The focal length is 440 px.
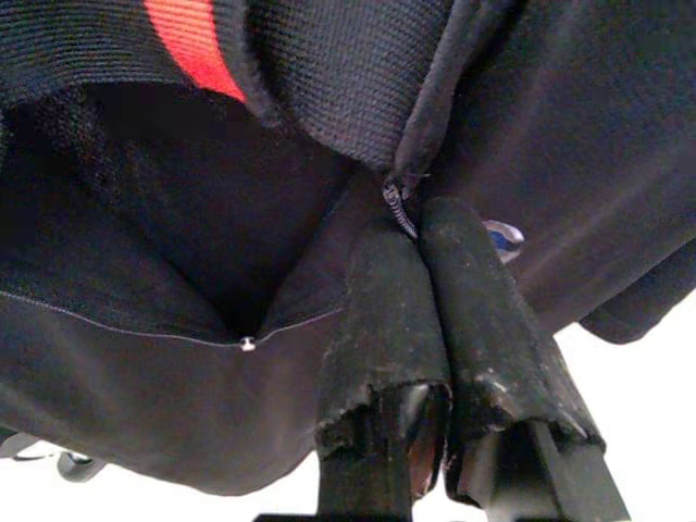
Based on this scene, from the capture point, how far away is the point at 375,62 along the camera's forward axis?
0.062 metres

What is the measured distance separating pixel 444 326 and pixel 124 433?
233 mm

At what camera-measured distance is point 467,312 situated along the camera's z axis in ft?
0.199

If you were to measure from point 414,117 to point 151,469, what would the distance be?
0.979 feet

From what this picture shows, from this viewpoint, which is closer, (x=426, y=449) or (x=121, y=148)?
(x=426, y=449)

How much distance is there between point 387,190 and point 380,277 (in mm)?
19

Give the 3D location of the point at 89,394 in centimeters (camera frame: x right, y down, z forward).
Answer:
(-11.6, 6.4, 19.7)

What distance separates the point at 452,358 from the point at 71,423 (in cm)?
22.0

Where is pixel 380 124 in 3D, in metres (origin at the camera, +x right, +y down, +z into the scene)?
(0.005, -0.020, 0.068)

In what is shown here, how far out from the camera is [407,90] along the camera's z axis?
0.066m

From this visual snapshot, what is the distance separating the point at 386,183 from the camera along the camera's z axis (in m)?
0.077

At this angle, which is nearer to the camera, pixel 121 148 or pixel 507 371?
pixel 507 371

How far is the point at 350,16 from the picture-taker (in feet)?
0.200

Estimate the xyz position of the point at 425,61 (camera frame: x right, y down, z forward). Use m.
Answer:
(0.012, -0.028, 0.064)

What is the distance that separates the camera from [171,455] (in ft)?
0.901

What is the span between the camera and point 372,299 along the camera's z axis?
0.063 meters

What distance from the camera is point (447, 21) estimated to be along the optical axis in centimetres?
6.2

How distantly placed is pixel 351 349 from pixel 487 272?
0.024m

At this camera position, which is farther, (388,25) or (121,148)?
(121,148)

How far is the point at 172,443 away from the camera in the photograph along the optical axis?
26.2 cm
